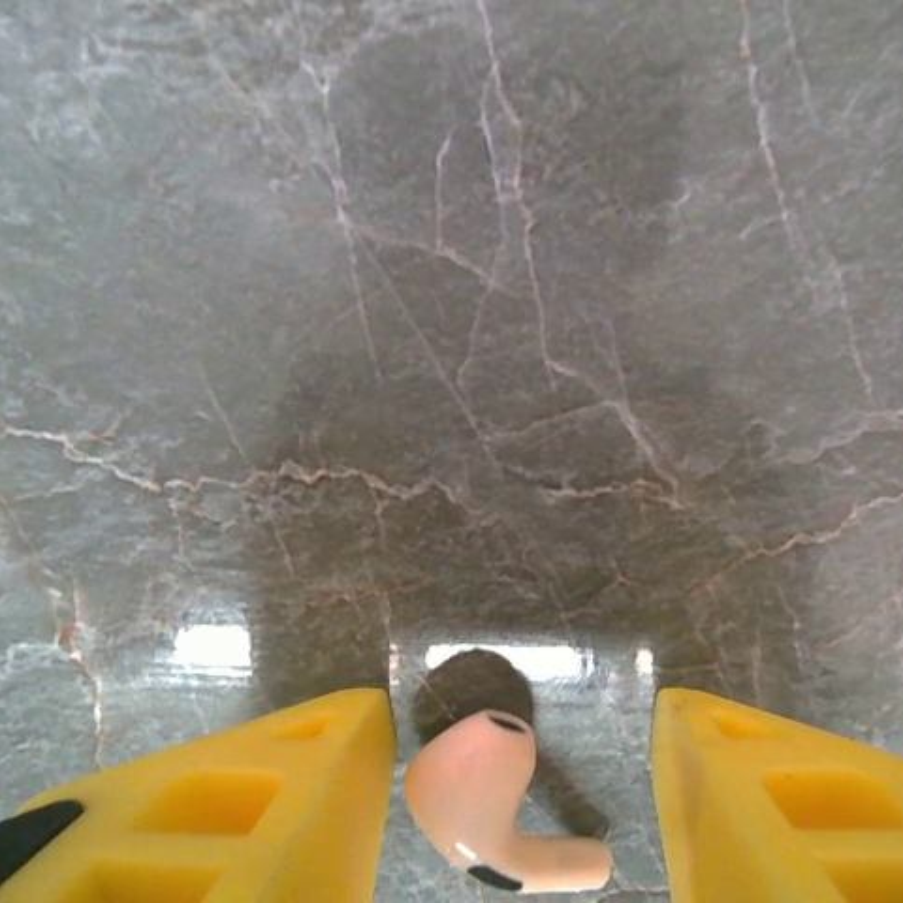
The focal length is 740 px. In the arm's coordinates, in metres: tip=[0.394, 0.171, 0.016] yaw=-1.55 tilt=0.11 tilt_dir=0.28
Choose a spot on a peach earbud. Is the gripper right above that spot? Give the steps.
Peach earbud: pixel (469, 776)
Going straight down, the gripper lands at: (520, 722)
Offset right in the image: about -0.005 m
Offset up in the image: about -0.002 m
Image right, in the arm's axes = (cos(yaw), sin(yaw)) = (cos(-1.55), sin(-1.55)) = (0.021, -1.000)
Image up, in the arm's axes = (-sin(yaw), cos(yaw)) = (1.000, 0.021)
Move = offset right * image right + offset up * image up = -0.005 * (0.021, -1.000) + (-0.002) * (1.000, 0.021) = (-0.002, 0.005) m
Goal = tip + move = (0.394, 0.171) + (-0.002, 0.005) = (0.392, 0.176) m
Length of the move = sqrt((-0.002)^2 + 0.005^2) = 0.005 m
Lined up (within 0.02 m)? 0.005 < 0.02, so yes
